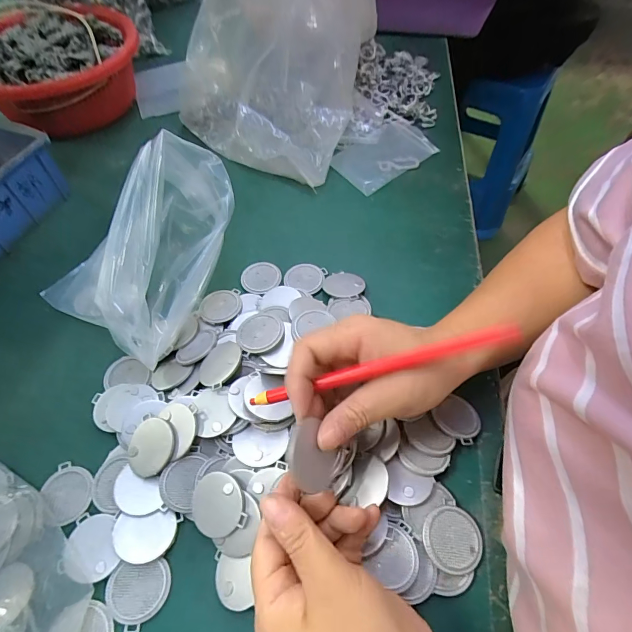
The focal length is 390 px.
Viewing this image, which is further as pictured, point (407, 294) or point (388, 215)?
point (388, 215)

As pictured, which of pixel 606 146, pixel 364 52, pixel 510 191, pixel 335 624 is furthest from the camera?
pixel 606 146

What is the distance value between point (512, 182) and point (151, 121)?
1.070m

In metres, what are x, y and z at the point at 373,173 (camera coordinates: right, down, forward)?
(0.070, -0.175, 0.480)

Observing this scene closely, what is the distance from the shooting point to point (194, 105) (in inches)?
21.13

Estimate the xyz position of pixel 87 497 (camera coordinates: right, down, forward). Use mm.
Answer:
(-170, 135, 290)

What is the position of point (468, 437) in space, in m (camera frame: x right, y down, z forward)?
(0.115, 0.091, 0.294)

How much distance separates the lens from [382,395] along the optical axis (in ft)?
0.749

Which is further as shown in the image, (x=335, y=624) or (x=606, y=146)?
(x=606, y=146)

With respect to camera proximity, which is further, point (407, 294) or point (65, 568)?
point (407, 294)

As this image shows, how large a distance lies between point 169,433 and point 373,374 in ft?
0.534

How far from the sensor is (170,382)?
0.328m

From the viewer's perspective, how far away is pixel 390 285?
393 mm

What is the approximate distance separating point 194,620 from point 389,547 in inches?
5.28

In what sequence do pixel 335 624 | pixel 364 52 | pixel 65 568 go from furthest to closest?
pixel 364 52, pixel 65 568, pixel 335 624

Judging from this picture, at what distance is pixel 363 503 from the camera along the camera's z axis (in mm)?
257

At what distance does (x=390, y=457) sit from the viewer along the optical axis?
27.8cm

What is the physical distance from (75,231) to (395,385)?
415 millimetres

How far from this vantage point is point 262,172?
0.485 m

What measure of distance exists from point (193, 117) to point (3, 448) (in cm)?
45.4

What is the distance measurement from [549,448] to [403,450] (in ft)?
0.346

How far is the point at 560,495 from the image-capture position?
188mm

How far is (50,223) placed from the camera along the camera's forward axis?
1.506 feet
